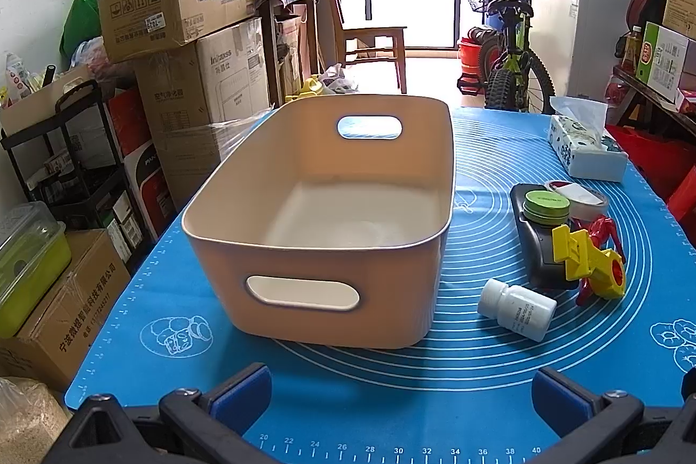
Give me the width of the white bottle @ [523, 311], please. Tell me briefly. 36 mm wide.
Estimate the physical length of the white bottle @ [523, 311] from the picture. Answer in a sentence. I'd put the white bottle @ [523, 311] at 62 mm.
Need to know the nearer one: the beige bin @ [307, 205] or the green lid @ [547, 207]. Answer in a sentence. That's the green lid.
